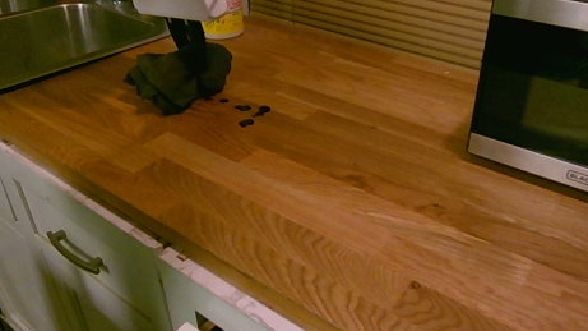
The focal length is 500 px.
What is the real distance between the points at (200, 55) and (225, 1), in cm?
12.3
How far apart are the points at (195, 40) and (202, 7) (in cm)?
8.9
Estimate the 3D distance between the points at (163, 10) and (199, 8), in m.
0.095
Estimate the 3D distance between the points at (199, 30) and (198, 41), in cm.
1.9
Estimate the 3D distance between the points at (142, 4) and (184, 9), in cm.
11.2
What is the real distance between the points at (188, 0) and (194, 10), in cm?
1.7
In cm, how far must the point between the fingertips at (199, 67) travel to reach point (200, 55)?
3.2
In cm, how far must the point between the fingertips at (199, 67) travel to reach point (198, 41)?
5.6
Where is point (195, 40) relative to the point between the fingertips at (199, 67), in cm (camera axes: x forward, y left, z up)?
-4.8, -0.5, 3.8
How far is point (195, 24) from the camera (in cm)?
81.3
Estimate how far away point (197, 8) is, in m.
0.758
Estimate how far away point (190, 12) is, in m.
0.773
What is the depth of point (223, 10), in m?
0.762
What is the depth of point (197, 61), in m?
0.848
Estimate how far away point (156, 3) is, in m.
0.818
